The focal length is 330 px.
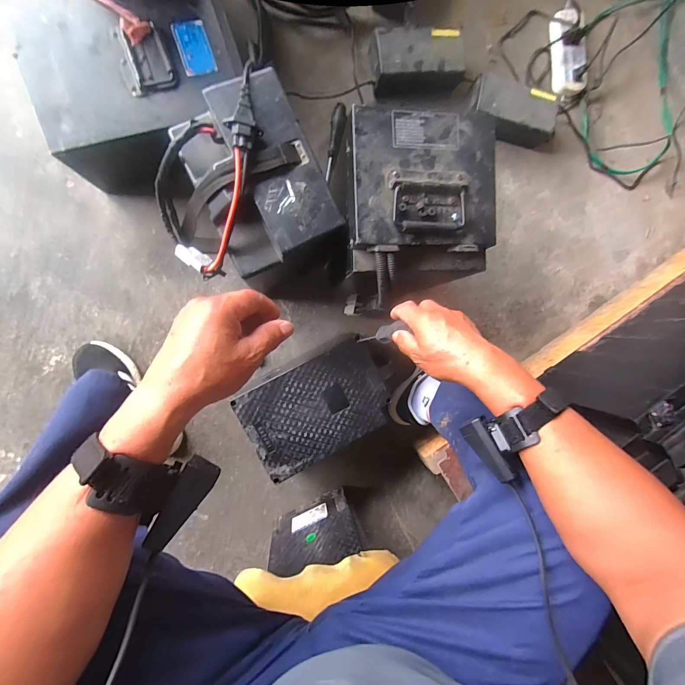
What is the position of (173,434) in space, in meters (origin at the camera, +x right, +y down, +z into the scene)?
(-0.131, 0.072, 0.257)

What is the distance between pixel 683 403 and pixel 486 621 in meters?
0.434

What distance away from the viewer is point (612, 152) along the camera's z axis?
33.22 inches

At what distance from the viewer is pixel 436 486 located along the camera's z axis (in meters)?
0.790

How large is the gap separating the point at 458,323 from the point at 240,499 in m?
0.636

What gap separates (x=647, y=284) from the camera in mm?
803

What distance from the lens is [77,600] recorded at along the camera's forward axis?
216 mm

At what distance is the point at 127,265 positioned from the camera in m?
0.682

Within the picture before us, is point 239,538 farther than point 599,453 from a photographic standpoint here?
Yes

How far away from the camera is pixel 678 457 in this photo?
1.518ft

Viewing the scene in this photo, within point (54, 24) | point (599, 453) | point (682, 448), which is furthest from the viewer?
point (54, 24)

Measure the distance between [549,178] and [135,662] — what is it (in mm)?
1111

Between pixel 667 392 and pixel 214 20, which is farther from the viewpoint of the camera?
pixel 214 20

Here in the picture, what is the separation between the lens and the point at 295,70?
0.729m

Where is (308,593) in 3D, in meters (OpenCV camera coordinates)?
(-0.050, 0.373, 0.492)

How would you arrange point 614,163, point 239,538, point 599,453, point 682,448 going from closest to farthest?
point 599,453
point 682,448
point 239,538
point 614,163

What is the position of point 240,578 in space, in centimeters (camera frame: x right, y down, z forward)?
(-16.4, 38.2, 53.6)

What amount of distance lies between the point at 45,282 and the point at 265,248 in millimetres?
517

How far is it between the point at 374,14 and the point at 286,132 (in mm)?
545

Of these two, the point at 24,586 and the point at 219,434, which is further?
the point at 219,434

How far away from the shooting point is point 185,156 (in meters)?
0.451

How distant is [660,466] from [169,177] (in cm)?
81.3

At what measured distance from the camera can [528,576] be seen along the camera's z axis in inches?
12.87
